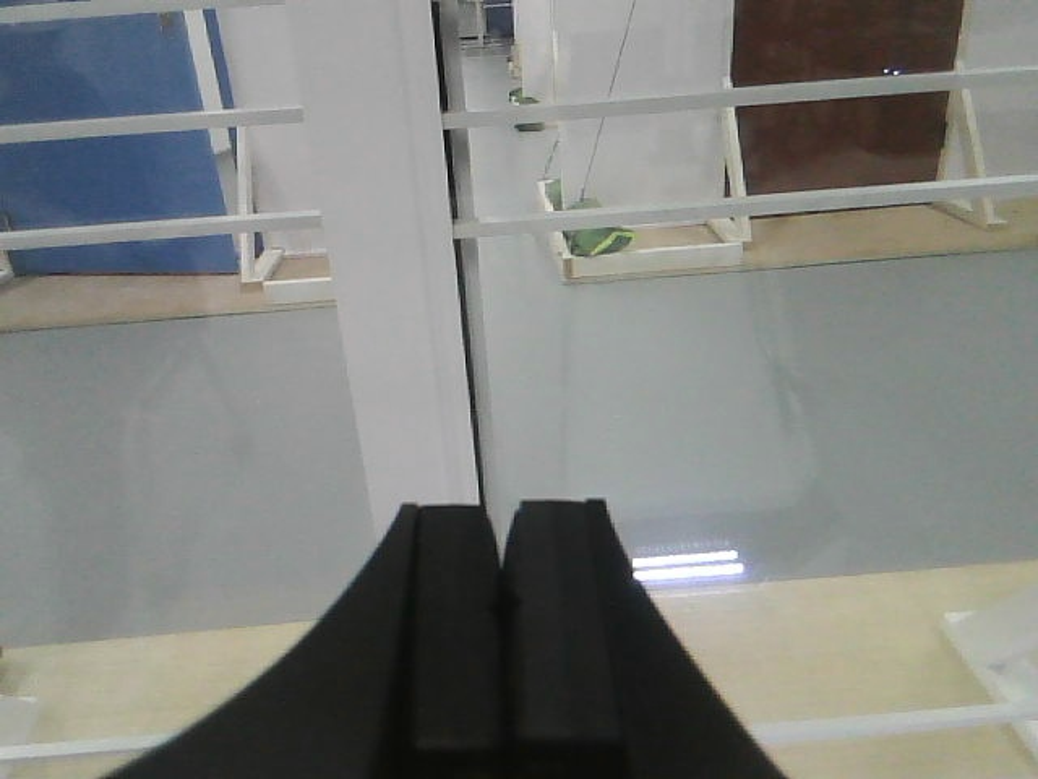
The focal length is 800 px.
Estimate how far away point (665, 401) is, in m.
0.561
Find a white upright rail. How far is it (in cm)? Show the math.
Position in the image: (398, 244)
Opposite edges: (332, 268), (452, 250)
Span in pixels = √((452 − 332)² + (268 − 250)²) = 121 px
True span ≈ 7.4 cm
Distance from the camera = focal length × true span ÷ span in pixels = 800 × 7.4 ÷ 121 = 48.9 cm
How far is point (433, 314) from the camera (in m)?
0.498
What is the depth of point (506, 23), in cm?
45.3
